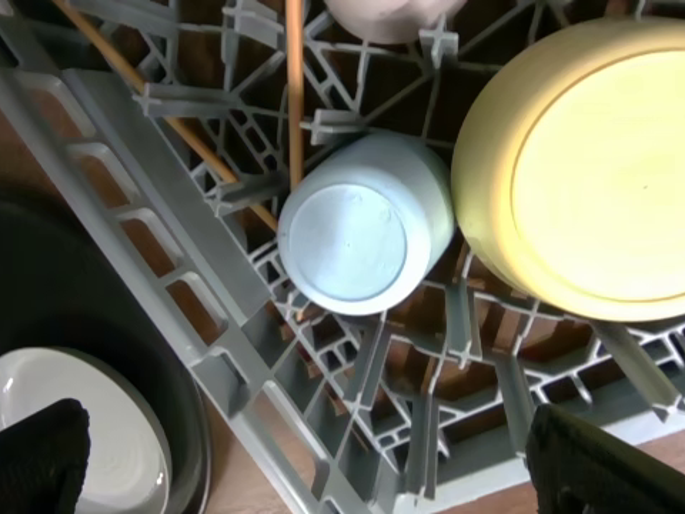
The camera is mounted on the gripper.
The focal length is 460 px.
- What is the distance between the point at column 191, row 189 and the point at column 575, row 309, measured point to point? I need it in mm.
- 207 mm.
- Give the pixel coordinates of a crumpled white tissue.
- Can't see any crumpled white tissue.
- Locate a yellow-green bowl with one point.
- column 625, row 157
